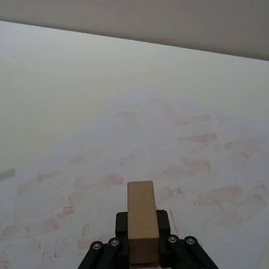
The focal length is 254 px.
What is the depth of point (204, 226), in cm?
18.3
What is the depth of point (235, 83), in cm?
32.6
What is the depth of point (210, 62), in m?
0.370
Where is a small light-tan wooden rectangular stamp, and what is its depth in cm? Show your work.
Pixel: (142, 206)
Edge pixels: (139, 181), (146, 266)
Span in the image = √((146 - 139)² + (266 - 181)²) = 85 px
Real span ≈ 5.4 cm
Distance from the camera = focal length · real span / span in the image = 254 · 5.4 / 85 = 16.1 cm
